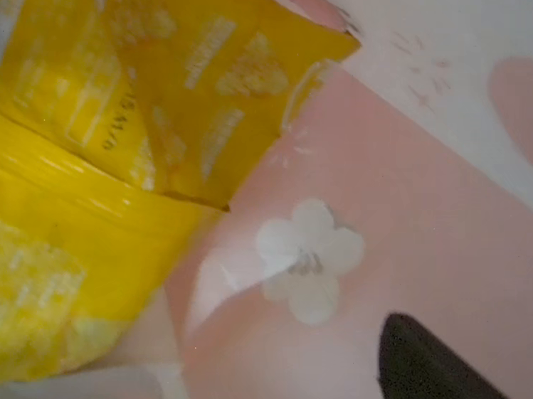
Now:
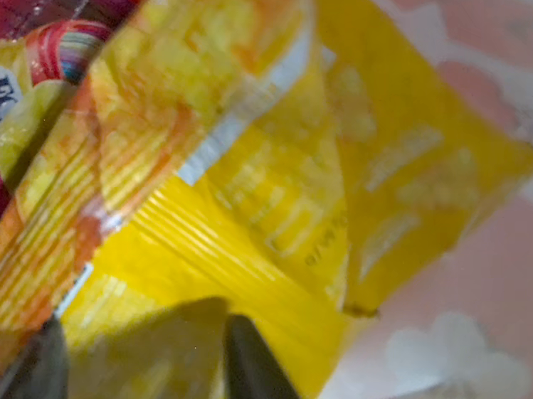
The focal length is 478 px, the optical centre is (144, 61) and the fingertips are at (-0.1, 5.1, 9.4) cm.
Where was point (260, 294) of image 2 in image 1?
[70, 185]
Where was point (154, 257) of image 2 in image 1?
out of view
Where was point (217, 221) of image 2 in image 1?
[17, 121]
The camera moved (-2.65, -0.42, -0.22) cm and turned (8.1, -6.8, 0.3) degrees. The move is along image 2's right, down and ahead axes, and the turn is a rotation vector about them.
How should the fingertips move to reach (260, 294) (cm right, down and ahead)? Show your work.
Match in image 1: (70, 185)
Lens distortion: small
Corrected for the turn = (70, 185) rotated by (-8.1, 6.8, -0.3) degrees = (126, 259)
Disparity in x = 126 − 260 = -134 px
Pixels from centre = 126 − 144 = -18 px
Depth = (focal length × move right − pixels from centre × move ahead) ÷ disparity = (478 × (-2.65) − (-18) × (-0.22)) ÷ (-134) = (-1266.7 − 3.96) ÷ (-134) = -1270.66 ÷ (-134) = 9.5 cm
Right of the camera ≈ 2.3 cm
Down from the camera ≈ 4.3 cm
Offset = (right, down, depth) − fingertips = (2.3, 4.3, 9.5) − (-0.1, 5.1, 9.4) = (2.4, -0.8, 0.1) cm
Between the fingers? maybe
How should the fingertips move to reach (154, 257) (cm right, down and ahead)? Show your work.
Match in image 1: out of view, so can't triangulate
Depth ≈ 8.8 cm
Right of the camera ≈ 0.2 cm
Down from the camera ≈ 3.4 cm
Offset = (right, down, depth) − fingertips = (0.2, 3.4, 8.8) − (-0.1, 5.1, 9.4) = (0.3, -1.7, -0.6) cm
Between the fingers? maybe
